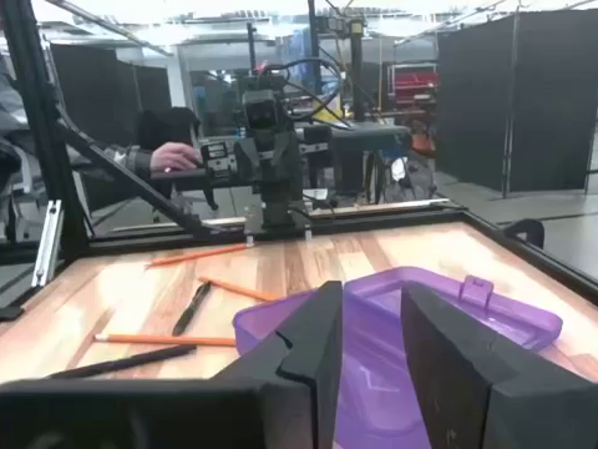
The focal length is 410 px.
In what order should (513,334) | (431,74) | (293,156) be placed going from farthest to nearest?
(431,74) > (293,156) > (513,334)

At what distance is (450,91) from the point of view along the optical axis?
4.287 metres

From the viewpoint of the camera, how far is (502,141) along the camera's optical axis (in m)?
3.664

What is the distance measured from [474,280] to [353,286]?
15.1cm

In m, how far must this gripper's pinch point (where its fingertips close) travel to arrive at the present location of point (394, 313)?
0.322

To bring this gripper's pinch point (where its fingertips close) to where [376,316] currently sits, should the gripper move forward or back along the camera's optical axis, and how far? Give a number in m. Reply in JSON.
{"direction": "forward", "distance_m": 0.317}

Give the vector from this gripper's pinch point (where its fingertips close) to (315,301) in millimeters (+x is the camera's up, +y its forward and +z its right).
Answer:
(2, -16, -16)

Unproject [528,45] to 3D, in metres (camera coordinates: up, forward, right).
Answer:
(1.571, 3.368, 2.017)

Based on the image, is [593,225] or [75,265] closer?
[75,265]

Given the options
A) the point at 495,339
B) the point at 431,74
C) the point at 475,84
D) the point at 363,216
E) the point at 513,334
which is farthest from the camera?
the point at 431,74

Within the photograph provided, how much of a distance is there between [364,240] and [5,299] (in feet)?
1.797

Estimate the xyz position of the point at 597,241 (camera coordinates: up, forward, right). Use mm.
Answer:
(-118, 2652, 2102)

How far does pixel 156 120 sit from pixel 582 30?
12.175ft

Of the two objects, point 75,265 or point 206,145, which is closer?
point 206,145

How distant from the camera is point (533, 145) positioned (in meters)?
3.590

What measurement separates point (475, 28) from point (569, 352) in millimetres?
4214

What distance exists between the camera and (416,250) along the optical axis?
2.158 ft

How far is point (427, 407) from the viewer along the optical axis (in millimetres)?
82

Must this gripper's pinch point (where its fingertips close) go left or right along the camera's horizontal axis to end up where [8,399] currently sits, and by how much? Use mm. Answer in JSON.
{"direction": "left", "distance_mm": 45}

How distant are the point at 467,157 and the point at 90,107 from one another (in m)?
3.533

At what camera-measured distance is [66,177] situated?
0.711 meters

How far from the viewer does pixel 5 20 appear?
64.1 cm

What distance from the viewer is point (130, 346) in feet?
1.516

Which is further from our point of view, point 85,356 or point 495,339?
point 85,356

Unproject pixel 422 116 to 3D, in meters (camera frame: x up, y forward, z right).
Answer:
(1.248, 4.579, 1.441)

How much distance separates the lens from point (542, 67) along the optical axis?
3388 millimetres

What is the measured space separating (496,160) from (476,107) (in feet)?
1.928
